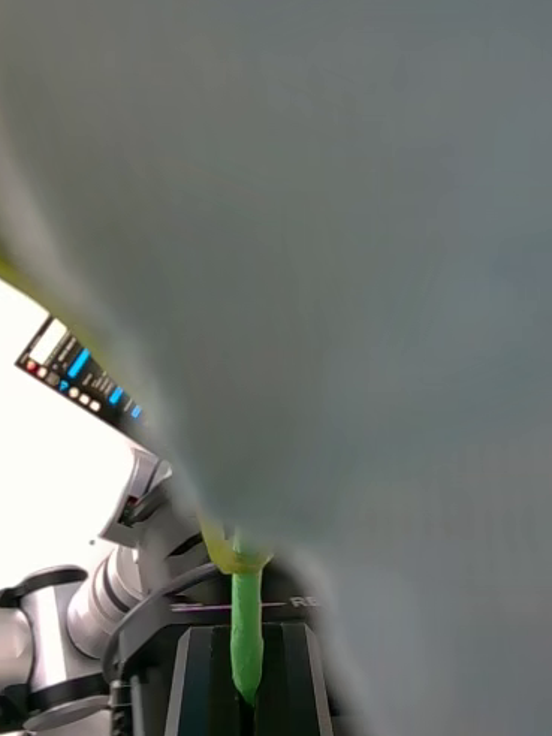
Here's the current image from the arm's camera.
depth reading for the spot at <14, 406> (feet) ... 7.8
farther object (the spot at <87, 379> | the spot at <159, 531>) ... spot at <87, 379>
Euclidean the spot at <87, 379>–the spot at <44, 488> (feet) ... 2.9
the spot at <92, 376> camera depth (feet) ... 6.2
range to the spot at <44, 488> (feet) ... 8.2
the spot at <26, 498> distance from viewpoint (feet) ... 8.2
